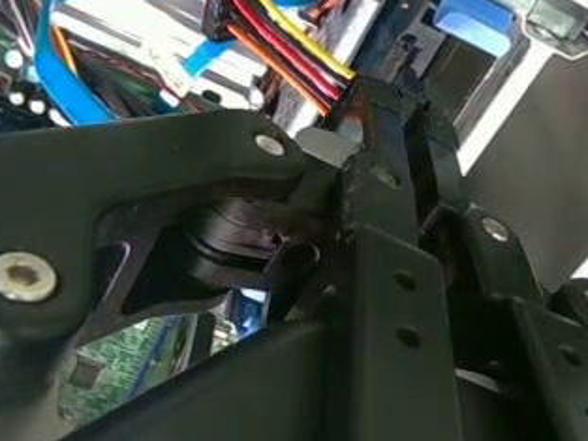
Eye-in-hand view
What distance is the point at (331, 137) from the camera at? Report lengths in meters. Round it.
Looks like 0.13m.

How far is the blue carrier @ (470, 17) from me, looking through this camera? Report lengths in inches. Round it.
Approximately 6in.

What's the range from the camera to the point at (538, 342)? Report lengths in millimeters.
I'd say 96mm.

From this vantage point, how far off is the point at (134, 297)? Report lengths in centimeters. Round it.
Its depth is about 11cm.

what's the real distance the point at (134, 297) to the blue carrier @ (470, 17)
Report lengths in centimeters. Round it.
Just about 9cm.

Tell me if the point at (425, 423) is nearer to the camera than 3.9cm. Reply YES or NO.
NO

